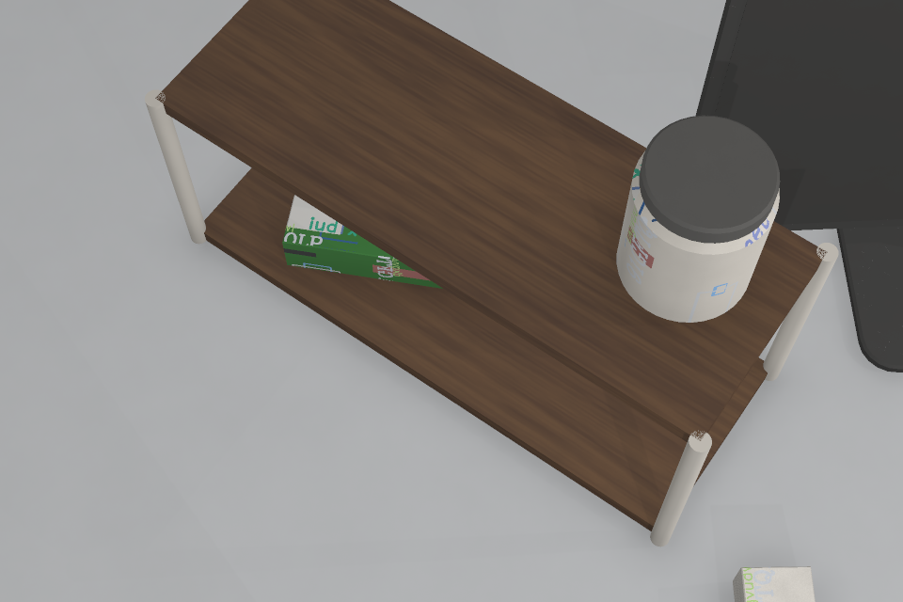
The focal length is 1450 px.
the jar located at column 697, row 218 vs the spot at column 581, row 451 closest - the jar located at column 697, row 218
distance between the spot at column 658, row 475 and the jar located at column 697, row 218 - 0.295 m
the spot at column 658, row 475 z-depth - 1.040 m
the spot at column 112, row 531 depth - 1.035 m
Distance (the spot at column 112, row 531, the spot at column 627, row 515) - 0.368 m
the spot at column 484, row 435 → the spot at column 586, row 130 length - 0.246 m
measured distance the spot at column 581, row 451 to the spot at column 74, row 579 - 0.370 m
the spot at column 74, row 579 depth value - 1.020 m
